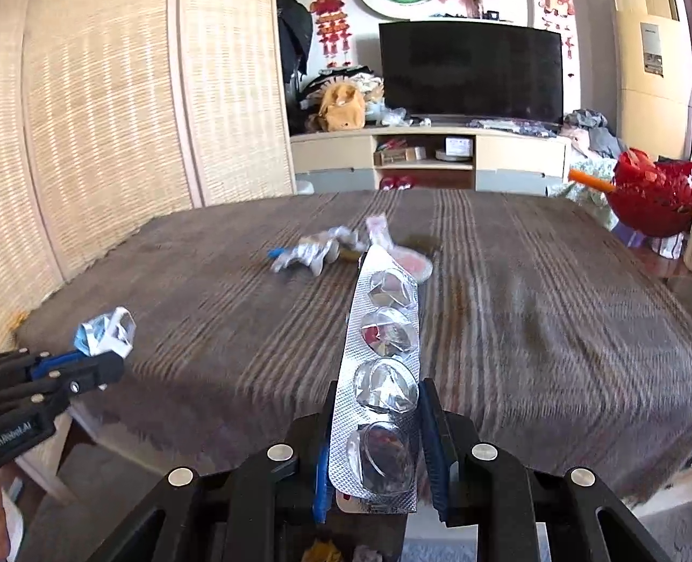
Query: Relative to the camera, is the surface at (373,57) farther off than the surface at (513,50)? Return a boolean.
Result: true
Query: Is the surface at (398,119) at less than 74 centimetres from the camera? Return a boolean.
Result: false
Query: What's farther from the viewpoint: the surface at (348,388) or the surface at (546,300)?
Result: the surface at (546,300)
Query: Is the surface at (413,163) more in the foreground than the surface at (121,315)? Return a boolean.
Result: false
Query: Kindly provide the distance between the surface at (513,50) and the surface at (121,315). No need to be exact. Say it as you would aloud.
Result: two hundred thirteen centimetres
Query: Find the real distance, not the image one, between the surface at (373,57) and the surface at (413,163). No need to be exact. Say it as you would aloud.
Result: eighty-five centimetres
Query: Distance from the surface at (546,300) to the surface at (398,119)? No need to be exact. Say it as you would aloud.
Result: one hundred fifty-four centimetres
